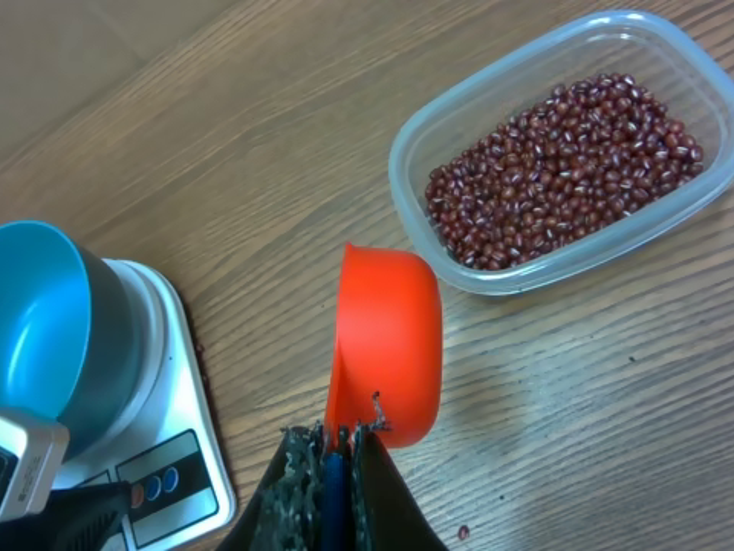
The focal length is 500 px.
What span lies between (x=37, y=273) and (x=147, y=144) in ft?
0.520

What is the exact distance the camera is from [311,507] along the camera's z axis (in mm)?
64

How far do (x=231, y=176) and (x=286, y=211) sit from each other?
2.63 inches

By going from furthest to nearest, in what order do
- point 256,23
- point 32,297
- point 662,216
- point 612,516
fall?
point 256,23, point 32,297, point 612,516, point 662,216

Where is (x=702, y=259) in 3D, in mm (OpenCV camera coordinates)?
(183, -9, 276)

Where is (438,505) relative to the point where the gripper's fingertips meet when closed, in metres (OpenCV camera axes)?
(0.044, 0.095, 0.186)

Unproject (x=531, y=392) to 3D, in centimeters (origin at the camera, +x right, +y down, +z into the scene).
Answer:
(9.2, 6.6, 28.4)

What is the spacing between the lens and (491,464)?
279 millimetres

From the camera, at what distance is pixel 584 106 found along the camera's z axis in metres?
0.278

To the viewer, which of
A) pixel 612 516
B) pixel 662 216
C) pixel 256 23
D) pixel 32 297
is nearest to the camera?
pixel 662 216

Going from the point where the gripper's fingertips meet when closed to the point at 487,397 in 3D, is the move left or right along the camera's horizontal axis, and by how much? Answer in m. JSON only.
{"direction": "right", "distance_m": 0.073}

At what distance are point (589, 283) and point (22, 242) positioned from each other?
1.198 feet

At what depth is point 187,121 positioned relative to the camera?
0.442 m

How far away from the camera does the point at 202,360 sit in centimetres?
36.0

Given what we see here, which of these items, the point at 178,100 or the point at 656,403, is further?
the point at 178,100

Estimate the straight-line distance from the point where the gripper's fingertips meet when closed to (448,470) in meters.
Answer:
0.211

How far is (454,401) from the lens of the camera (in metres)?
0.295

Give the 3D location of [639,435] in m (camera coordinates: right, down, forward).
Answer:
(0.141, 0.083, 0.261)

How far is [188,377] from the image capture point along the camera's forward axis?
1.096 feet

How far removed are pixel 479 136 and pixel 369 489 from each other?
267 millimetres

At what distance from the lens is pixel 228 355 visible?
13.93 inches

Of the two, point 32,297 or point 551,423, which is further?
point 32,297

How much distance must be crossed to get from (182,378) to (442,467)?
180 mm

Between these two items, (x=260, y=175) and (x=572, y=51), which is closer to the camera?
(x=572, y=51)

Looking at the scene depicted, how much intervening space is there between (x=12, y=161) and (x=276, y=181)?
13.24 inches

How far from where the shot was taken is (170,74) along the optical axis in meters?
0.471

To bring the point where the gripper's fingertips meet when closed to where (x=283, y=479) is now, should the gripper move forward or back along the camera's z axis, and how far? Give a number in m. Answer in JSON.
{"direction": "back", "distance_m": 0.026}
